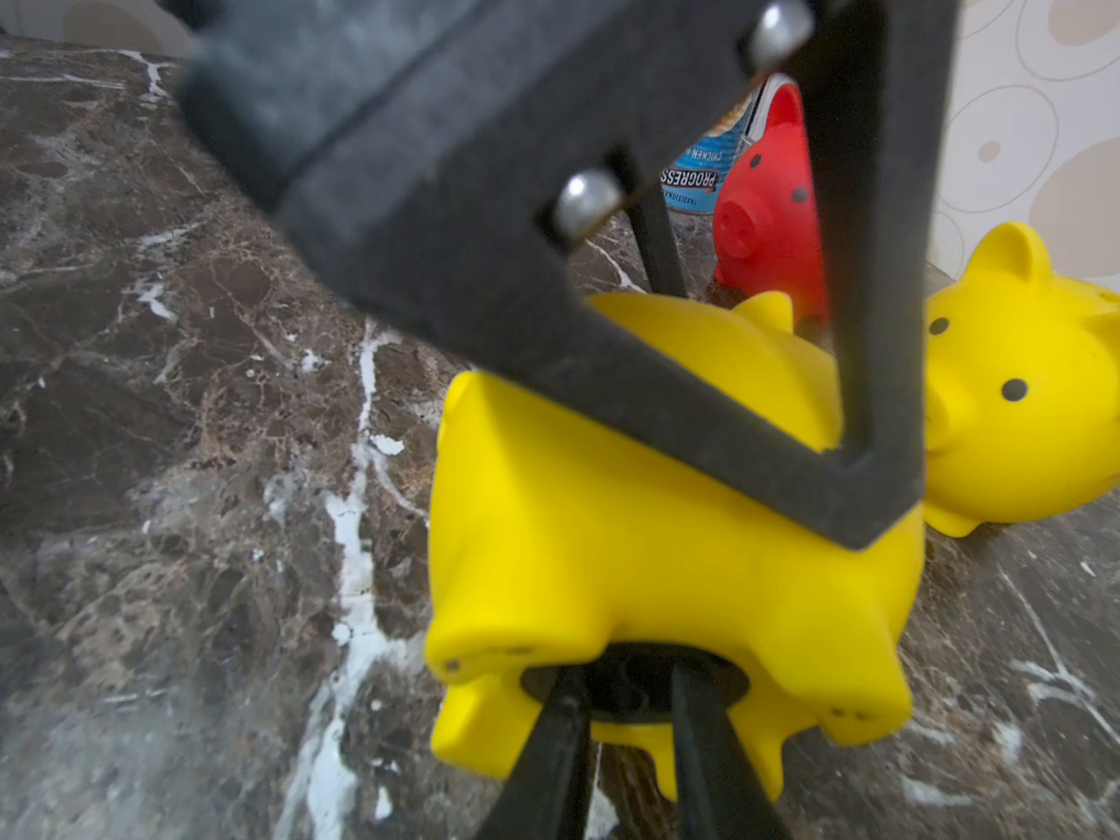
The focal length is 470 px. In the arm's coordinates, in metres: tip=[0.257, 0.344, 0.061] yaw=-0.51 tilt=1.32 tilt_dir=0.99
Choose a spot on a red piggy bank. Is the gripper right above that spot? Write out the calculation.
Red piggy bank: at (768, 246)
Spot straight below the gripper: (630, 686)
Offset right in the picture ≈ 0.075 m
Offset up in the picture ≈ 0.218 m
Picture right, in the arm's axes = (cos(yaw), sin(yaw)) = (cos(-0.51), sin(-0.51)) = (0.873, -0.488)
Picture up, in the arm's axes = (-sin(yaw), cos(yaw)) = (0.488, 0.873)
Move = offset right · picture right + offset up · picture up = 0.075 · (0.873, -0.488) + 0.218 · (0.488, 0.873) = (0.172, 0.154) m
New position = tip + move = (0.257, 0.344) + (0.172, 0.154) = (0.429, 0.498) m
Length of the move = √(0.172² + 0.154²) = 0.231 m
Lined up (within 0.02 m)? 0.231 ≥ 0.02, so no
